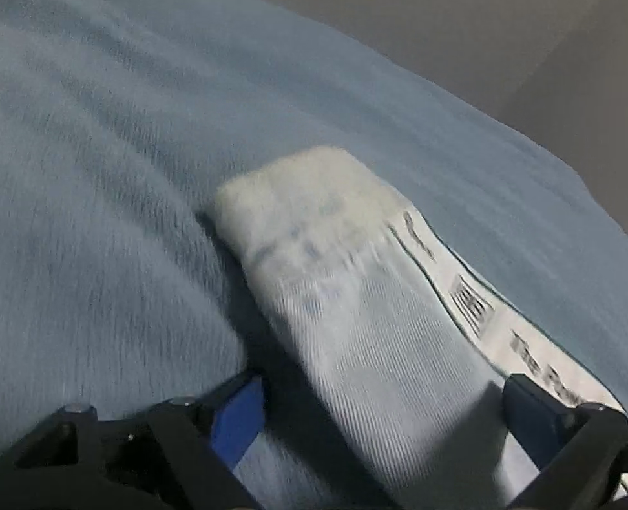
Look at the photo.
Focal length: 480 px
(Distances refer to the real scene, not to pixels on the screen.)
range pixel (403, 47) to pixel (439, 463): 148.0 centimetres
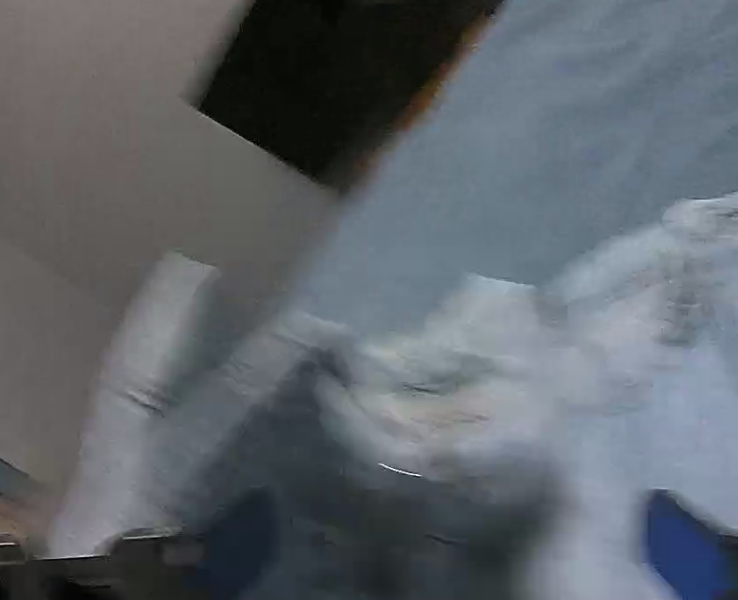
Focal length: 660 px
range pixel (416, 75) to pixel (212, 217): 82.1 centimetres
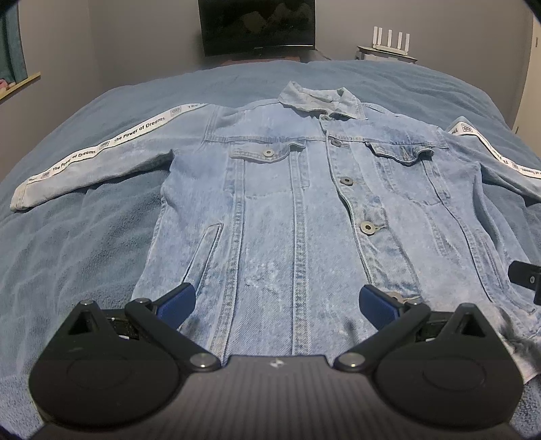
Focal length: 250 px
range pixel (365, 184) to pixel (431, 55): 188.7 centimetres
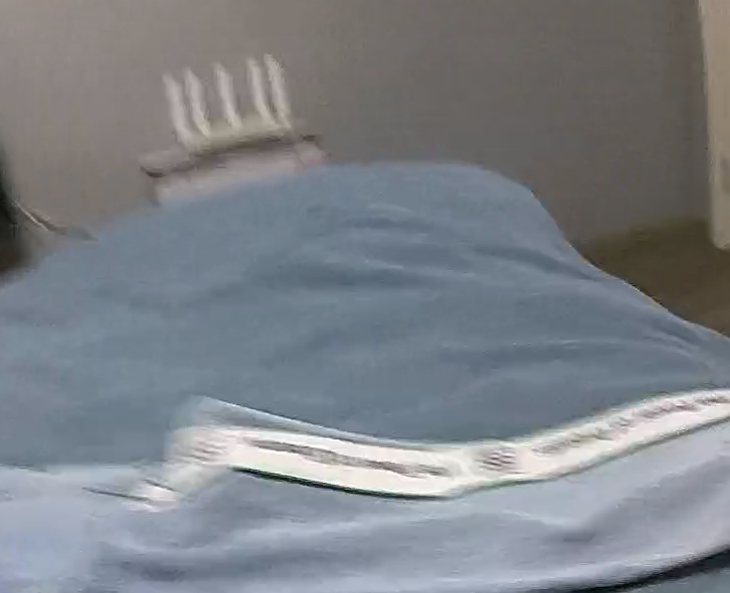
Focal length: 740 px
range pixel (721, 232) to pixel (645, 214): 34.6 centimetres
